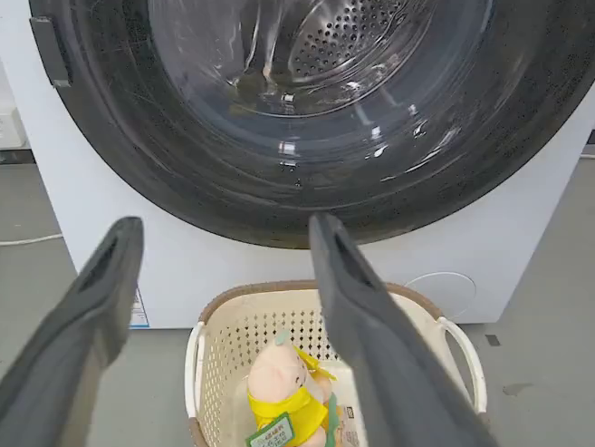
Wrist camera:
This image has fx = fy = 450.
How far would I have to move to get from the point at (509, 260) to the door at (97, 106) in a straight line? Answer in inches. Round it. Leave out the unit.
21
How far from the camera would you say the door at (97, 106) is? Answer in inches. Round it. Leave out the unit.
15
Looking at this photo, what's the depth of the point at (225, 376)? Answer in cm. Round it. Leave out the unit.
56
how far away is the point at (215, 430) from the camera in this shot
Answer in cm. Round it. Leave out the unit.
48
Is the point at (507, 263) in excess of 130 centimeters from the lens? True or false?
False
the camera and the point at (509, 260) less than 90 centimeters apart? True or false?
True
